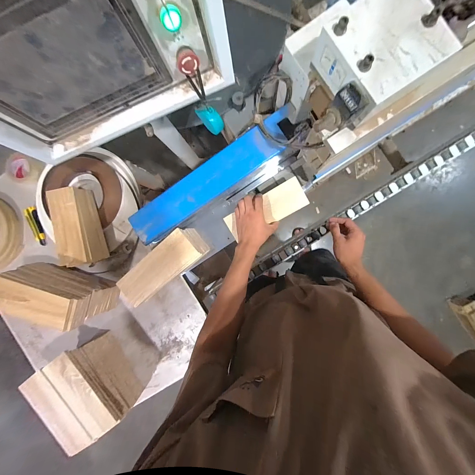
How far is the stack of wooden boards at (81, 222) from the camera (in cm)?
71.3
